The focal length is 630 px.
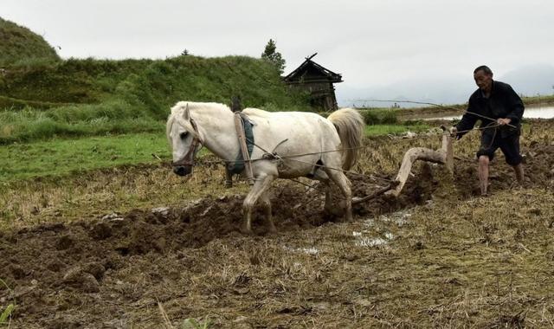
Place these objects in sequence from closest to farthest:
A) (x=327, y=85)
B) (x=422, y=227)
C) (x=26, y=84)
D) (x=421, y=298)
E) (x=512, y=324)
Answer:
1. (x=512, y=324)
2. (x=421, y=298)
3. (x=422, y=227)
4. (x=26, y=84)
5. (x=327, y=85)

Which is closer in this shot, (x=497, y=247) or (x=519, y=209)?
(x=497, y=247)

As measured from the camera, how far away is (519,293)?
4574 millimetres

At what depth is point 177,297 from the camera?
514cm

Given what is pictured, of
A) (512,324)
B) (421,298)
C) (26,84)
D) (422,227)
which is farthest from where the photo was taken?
(26,84)

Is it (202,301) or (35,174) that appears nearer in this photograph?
(202,301)

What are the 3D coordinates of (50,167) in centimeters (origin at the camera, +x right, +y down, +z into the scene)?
(-524, 7, 1460)

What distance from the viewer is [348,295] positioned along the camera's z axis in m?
4.89

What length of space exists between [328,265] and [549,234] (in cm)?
232

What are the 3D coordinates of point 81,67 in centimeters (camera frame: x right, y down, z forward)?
(-933, -466, 3017)

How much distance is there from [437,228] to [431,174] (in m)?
2.89

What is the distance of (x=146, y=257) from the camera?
6621 millimetres

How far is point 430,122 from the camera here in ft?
95.2

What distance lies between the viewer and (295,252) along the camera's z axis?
651 cm

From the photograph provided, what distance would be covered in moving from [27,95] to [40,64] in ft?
7.58

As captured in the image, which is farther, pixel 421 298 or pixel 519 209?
pixel 519 209

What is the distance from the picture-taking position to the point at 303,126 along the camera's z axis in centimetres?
823

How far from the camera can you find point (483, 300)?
14.4 feet

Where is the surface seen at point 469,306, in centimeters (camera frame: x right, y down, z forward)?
(131, 97, 429)

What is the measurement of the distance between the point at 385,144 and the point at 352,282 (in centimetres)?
1296

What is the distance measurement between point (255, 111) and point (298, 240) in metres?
1.83

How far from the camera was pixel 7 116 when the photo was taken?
70.0 ft

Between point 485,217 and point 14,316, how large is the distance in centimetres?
506
